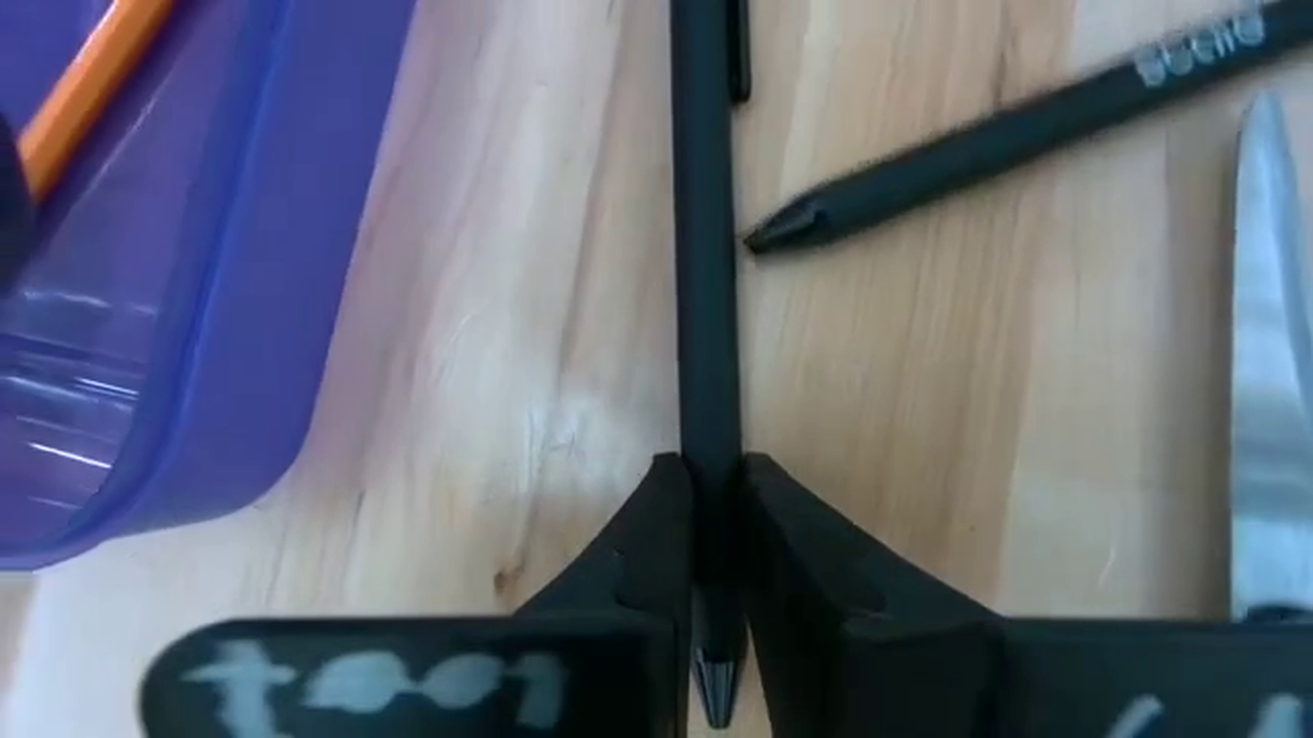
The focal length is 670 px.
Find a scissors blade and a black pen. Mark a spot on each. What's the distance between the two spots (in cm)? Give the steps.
Scissors blade: at (1262, 370), depth ≈ 8.6 cm
Black pen: at (704, 244), depth ≈ 9.6 cm
Difference in the image plane ≈ 7.5 cm
Depth difference = 9.6 - 8.6 = 1.0 cm
Straight-line distance = √(difference in the image plane² + depth difference²) = √(7.5² + 1.0²) = 7.6 cm
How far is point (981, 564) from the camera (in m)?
0.093
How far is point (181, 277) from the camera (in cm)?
10.8
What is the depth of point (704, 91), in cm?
9.7
